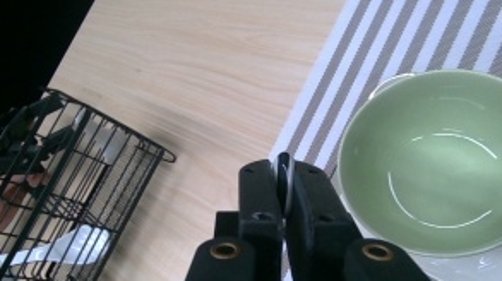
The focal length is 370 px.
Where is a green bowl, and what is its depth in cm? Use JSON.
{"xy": [449, 158], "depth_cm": 27.5}
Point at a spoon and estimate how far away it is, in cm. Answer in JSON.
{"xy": [79, 247], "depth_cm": 40.1}
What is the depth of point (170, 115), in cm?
47.0
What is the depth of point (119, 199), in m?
0.465
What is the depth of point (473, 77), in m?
0.234
